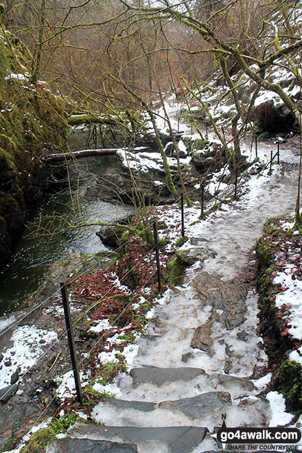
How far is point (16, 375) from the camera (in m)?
4.44
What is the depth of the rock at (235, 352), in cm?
346.4
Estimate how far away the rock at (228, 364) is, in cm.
328.9
